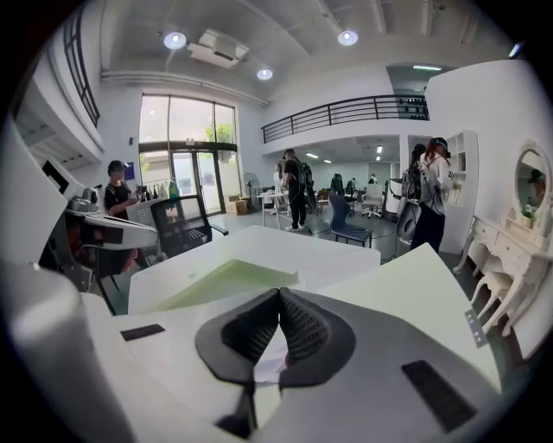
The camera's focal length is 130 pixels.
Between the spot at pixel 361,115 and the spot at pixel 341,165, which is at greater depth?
the spot at pixel 341,165
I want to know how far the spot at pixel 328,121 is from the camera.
about 398 centimetres
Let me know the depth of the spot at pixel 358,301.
about 25 centimetres
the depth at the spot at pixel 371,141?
about 386 centimetres
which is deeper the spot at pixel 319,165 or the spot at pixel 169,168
the spot at pixel 319,165
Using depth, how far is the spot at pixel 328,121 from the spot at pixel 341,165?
about 288 centimetres
